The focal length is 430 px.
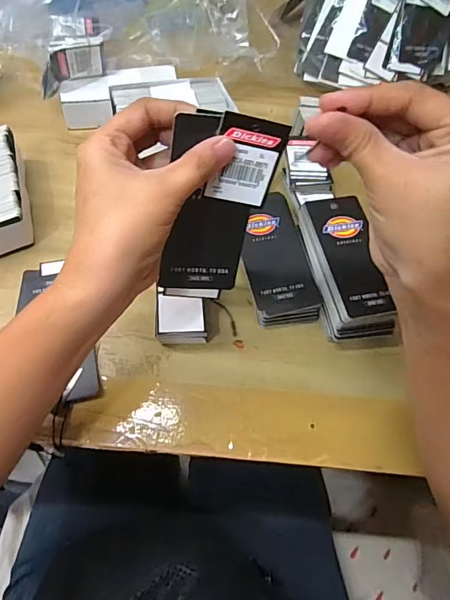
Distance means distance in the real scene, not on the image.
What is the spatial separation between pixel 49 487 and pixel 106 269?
15.80 inches

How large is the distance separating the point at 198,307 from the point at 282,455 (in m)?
0.123

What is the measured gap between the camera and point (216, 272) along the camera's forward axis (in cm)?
27.2

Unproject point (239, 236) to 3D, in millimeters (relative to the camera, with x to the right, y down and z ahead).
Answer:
(8, -40, 258)

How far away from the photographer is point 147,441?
1.070 ft

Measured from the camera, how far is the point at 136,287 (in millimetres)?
220

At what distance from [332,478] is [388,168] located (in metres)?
0.482

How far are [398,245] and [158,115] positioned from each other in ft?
0.440

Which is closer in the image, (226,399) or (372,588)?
(226,399)

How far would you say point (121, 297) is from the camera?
0.217 m

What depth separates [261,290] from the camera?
14.07 inches

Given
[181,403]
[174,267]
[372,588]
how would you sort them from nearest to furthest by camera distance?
[174,267] < [181,403] < [372,588]

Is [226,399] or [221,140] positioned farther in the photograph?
[226,399]

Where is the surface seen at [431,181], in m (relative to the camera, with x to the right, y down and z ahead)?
(0.089, -0.053, 0.190)

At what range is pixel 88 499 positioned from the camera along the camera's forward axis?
0.478m

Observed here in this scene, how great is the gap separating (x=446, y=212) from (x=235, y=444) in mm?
221

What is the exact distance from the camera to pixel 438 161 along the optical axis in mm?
190

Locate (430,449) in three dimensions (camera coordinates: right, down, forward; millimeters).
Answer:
(124, 89, 290)

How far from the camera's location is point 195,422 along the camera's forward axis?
1.106 ft

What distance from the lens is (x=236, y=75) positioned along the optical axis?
0.467 metres

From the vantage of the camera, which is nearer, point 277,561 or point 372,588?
point 277,561

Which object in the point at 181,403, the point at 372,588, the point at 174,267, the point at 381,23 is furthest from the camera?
the point at 372,588

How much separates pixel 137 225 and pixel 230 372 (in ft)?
0.612
